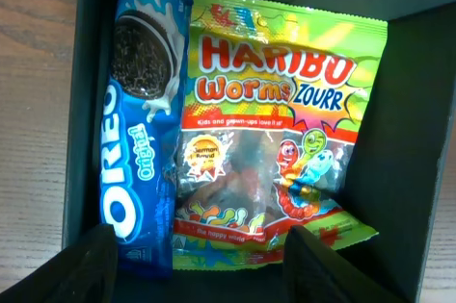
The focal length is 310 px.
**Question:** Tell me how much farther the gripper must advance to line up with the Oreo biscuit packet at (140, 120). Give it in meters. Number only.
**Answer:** 0.09

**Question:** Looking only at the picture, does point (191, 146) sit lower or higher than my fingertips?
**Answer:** higher

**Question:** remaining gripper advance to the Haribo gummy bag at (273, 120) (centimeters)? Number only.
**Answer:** 12

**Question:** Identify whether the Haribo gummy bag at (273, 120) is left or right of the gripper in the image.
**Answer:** right

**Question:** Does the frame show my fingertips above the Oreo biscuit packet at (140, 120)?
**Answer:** no

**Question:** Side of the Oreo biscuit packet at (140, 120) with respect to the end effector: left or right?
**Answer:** left

